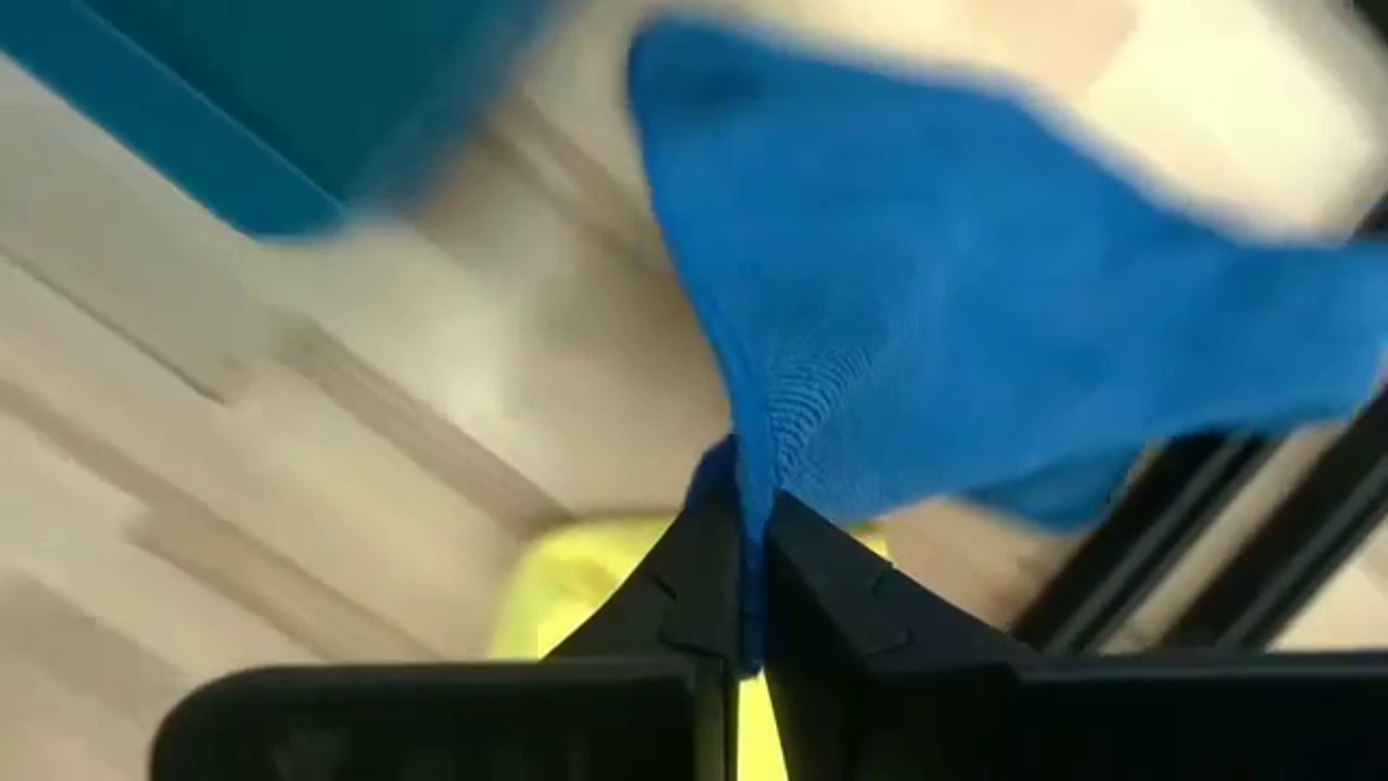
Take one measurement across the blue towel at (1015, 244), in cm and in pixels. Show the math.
Actual size ≈ 16.0 cm
Opposite edges: (998, 84), (1046, 522)
Size in the image = √((1046 − 998)² + (522 − 84)²) = 441 px
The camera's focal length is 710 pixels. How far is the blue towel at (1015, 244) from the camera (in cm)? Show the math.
Depth = focal length × actual size / size in the image = 710 × 16.0 / 441 = 25.8 cm
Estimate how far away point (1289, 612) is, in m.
0.270
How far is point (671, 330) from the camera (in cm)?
24.8
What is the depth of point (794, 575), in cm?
7.8
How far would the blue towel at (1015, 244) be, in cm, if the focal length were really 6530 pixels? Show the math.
Depth = focal length × actual size / size in the image = 6530 × 16.0 / 441 = 236.9 cm
